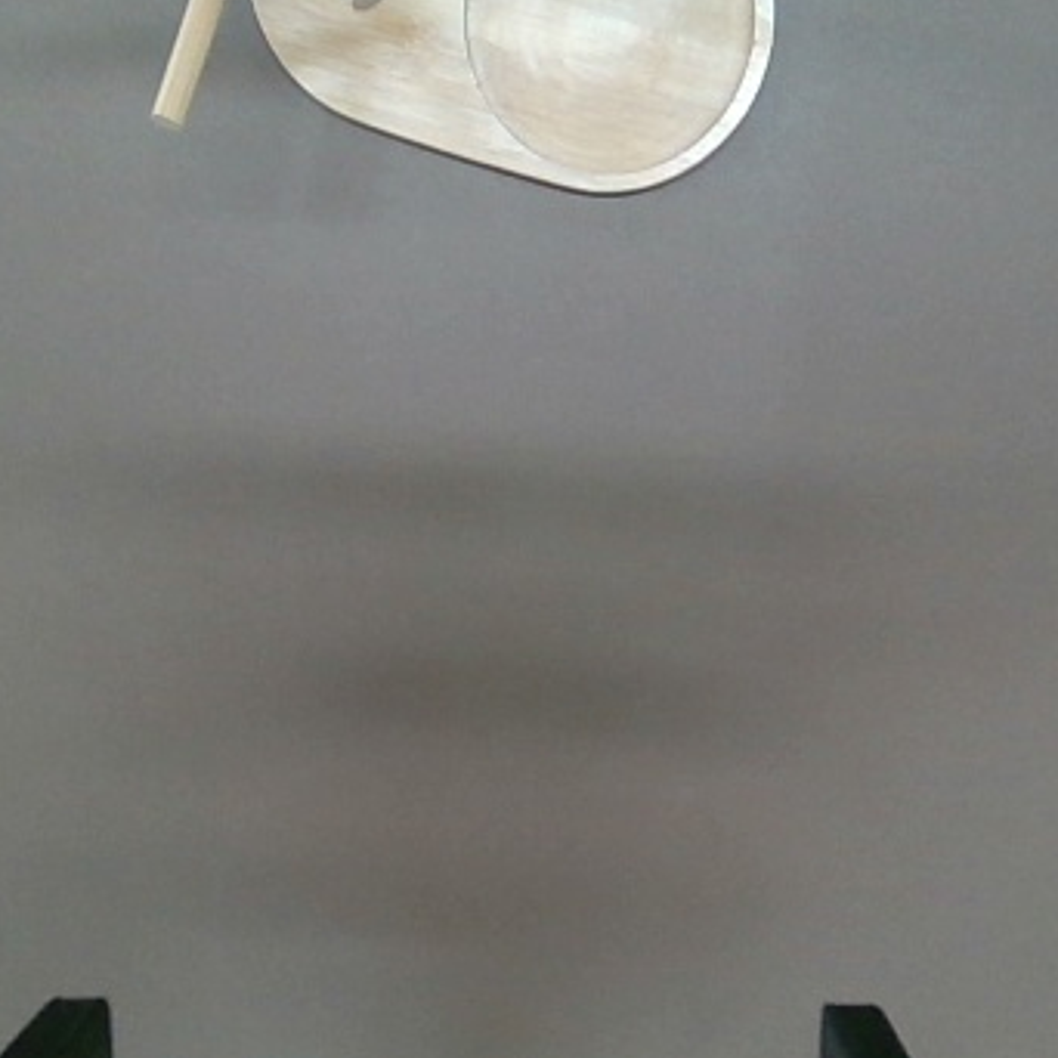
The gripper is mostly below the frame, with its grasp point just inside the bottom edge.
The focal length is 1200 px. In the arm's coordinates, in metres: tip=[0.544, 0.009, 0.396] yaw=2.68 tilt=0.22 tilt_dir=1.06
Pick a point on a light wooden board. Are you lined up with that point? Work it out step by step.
Light wooden board: at (570, 35)
Going straight down, the gripper lands at: (531, 443)
Error right in the image ≈ 0.021 m
Error up in the image ≈ 0.170 m
Image right, in the arm's axes = (cos(yaw), sin(yaw)) = (cos(2.68), sin(2.68)) = (-0.895, 0.445)
Image up, in the arm's axes = (-sin(yaw), cos(yaw)) = (-0.445, -0.895)
Move = error right × image right + error up × image up = 0.021 × (-0.895, 0.445) + 0.170 × (-0.445, -0.895) = (-0.094, -0.143) m
New position = tip + move = (0.544, 0.009) + (-0.094, -0.143) = (0.450, -0.134) m
Length of the move = √((-0.094)² + (-0.143)²) = 0.171 m
Lined up (within 0.02 m)? 0.171 ≥ 0.02, so no
